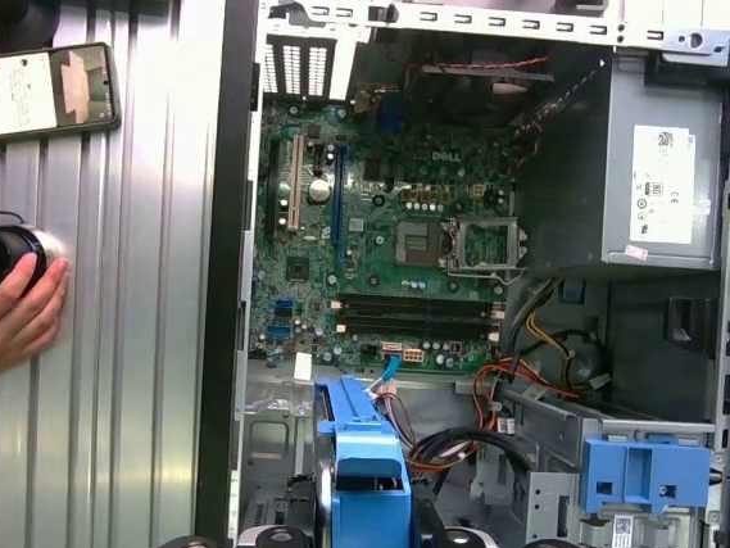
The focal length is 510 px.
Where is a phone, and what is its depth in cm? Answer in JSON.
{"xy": [44, 90], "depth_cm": 47.1}
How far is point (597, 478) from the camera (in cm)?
32.5
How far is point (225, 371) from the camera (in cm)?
31.5
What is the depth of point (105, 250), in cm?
48.4
